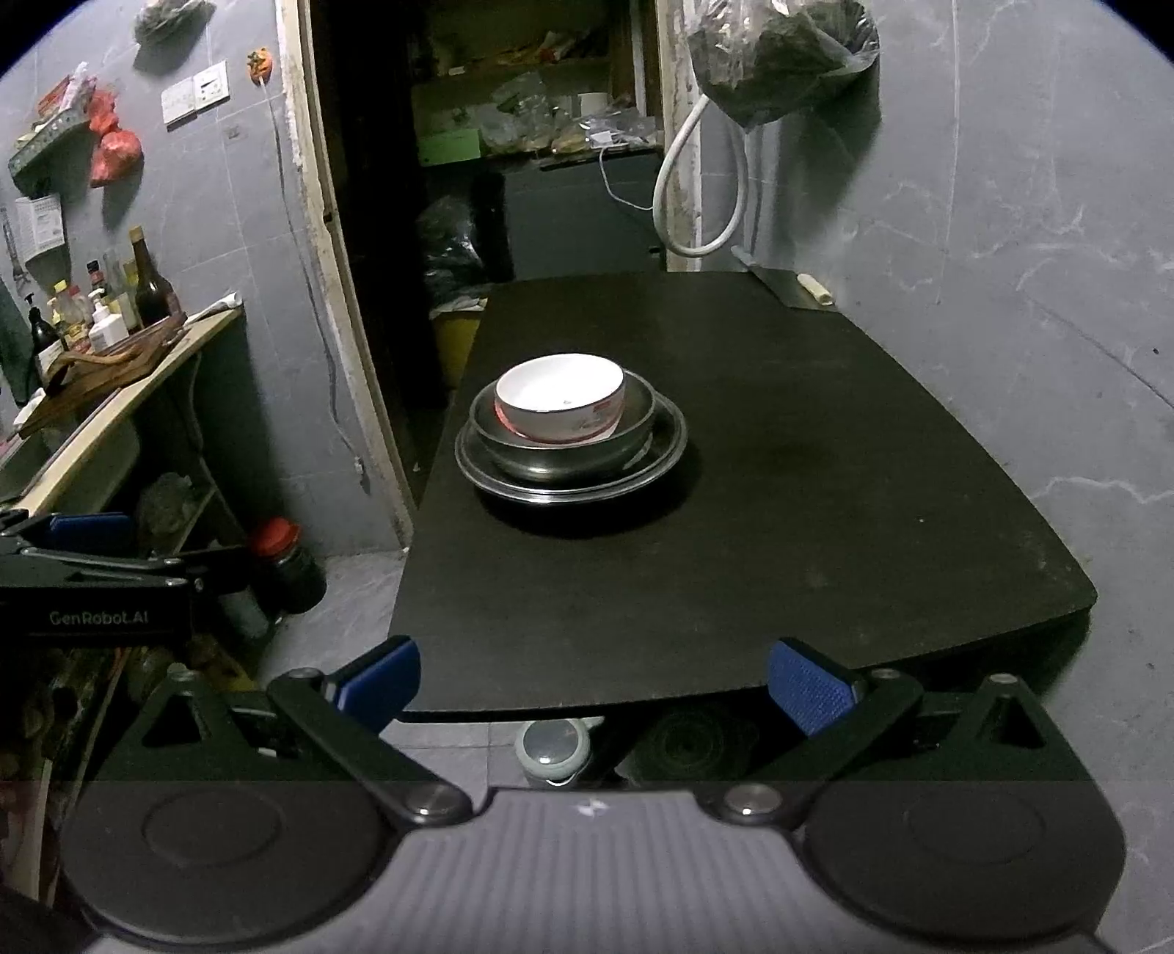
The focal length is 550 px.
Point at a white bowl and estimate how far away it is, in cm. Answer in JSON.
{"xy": [556, 398], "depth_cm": 33.7}
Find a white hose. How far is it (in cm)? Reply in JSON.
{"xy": [695, 114], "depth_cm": 73.4}
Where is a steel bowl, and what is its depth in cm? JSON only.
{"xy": [523, 459], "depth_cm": 33.7}
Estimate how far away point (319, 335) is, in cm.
102.7
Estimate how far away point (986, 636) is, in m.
0.25
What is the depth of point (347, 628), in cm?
123.1
